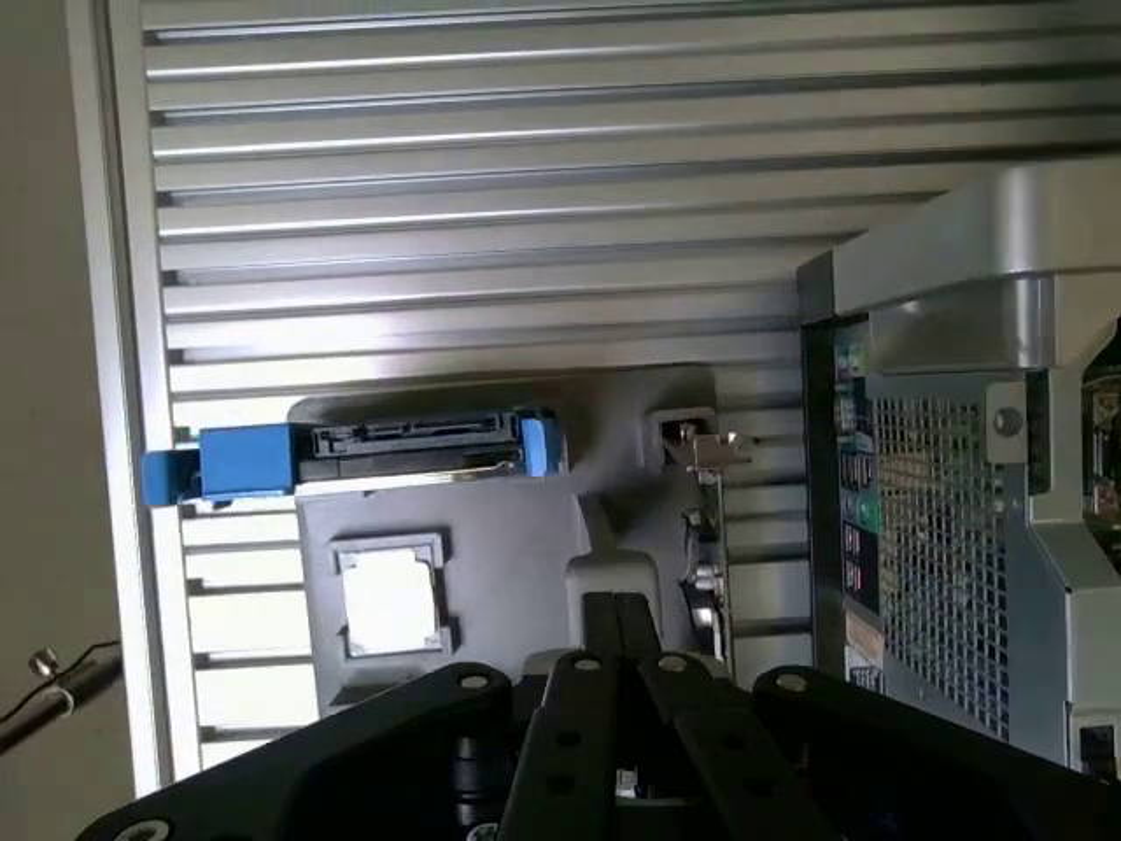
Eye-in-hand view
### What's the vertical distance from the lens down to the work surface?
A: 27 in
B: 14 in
B

